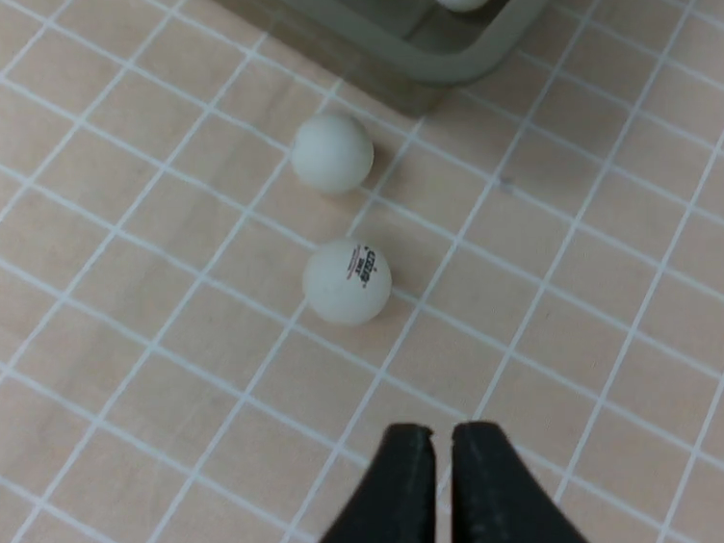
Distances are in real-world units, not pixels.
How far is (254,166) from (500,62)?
139 millimetres

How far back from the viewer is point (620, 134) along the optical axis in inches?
17.93

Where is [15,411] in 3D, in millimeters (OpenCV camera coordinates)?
(-148, 60, 388)

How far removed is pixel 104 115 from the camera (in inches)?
17.43

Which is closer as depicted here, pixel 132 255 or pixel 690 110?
pixel 132 255

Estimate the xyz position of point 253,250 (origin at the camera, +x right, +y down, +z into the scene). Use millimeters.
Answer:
(-52, -10, 420)

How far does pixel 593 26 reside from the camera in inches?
18.91

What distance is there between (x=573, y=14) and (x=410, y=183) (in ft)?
0.472

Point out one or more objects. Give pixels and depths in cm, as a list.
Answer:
- box (398,58): 35.7 cm

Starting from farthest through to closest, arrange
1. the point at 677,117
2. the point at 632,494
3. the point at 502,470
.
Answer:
the point at 677,117 → the point at 632,494 → the point at 502,470

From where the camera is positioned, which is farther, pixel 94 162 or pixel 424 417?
pixel 94 162

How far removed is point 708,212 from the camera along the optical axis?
44.1 centimetres

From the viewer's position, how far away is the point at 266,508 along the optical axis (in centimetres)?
37.8

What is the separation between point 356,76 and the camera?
1.435 ft

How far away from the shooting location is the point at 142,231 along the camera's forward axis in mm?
421

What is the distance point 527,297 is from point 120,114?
22.1cm

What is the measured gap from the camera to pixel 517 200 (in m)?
0.437

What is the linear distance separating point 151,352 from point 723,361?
0.879ft
